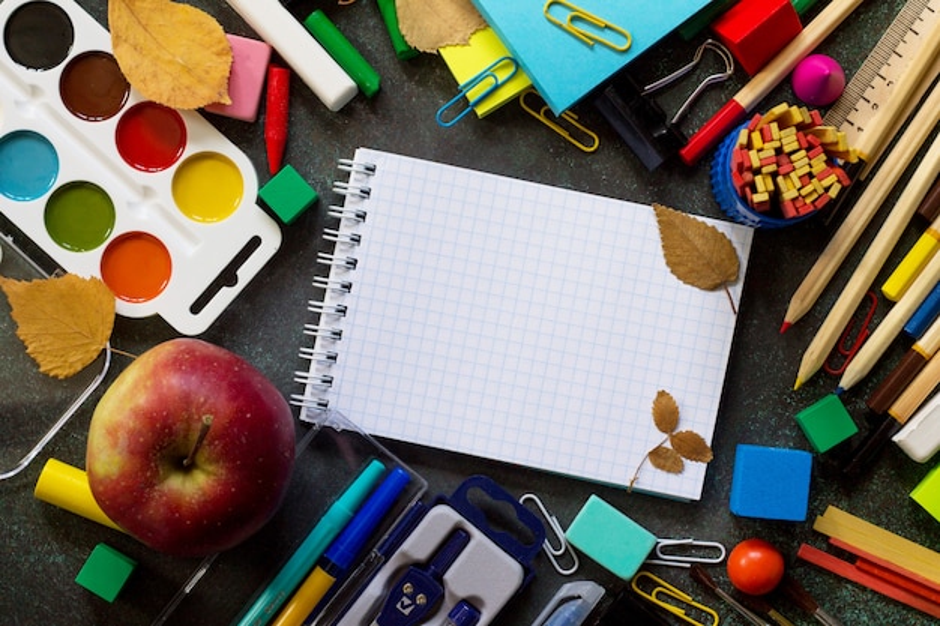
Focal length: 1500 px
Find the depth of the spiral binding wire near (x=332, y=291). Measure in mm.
Roughly 546 mm
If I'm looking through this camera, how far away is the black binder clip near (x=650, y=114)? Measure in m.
Roughly 0.543 m
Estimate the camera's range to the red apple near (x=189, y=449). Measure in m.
Roughly 0.487 m
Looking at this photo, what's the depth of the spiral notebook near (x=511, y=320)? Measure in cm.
Roughly 54.9 cm
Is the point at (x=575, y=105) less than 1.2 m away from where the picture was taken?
Yes
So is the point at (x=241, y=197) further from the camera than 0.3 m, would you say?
Yes
